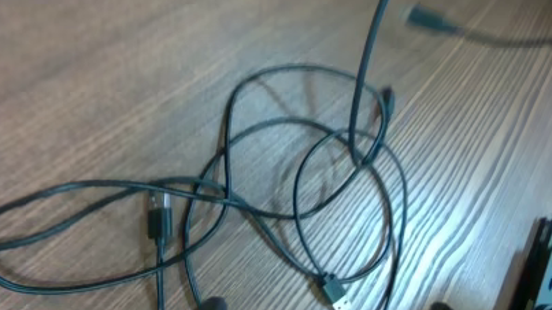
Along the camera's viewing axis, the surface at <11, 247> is 22.9 centimeters out.
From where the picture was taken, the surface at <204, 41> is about 31.3 centimeters away.
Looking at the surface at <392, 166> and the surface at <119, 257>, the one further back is the surface at <392, 166>.
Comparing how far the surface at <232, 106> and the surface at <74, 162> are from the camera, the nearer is the surface at <74, 162>.
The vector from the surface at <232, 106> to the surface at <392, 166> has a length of 15.4 centimeters.
